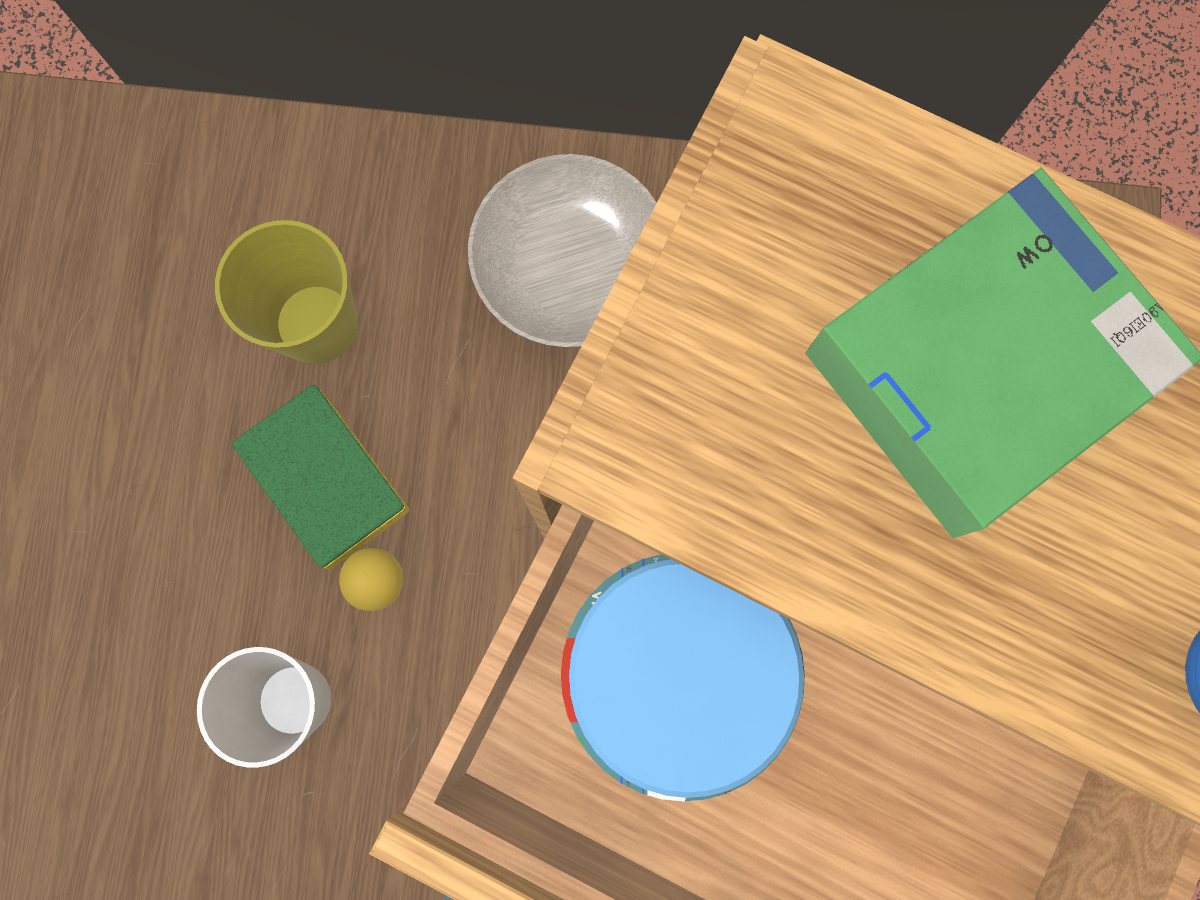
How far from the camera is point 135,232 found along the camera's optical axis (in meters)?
0.835

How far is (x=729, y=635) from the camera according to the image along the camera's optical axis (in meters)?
0.389

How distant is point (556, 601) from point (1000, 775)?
0.685 feet

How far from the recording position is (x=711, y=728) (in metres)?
0.383

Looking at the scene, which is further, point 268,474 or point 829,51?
point 829,51

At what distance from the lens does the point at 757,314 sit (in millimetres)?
396

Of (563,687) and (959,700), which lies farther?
(563,687)

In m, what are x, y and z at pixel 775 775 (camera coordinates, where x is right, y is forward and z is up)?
(0.077, 0.496, -0.142)

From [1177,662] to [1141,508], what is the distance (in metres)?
0.052

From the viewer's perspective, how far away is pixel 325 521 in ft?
2.529

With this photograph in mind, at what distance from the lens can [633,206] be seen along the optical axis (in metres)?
0.820

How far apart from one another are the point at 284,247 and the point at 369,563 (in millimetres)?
220

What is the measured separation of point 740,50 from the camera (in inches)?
16.22

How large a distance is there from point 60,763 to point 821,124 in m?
0.663

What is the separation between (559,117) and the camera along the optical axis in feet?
4.404

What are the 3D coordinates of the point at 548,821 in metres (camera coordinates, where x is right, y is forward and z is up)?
(-0.022, 0.482, -0.158)
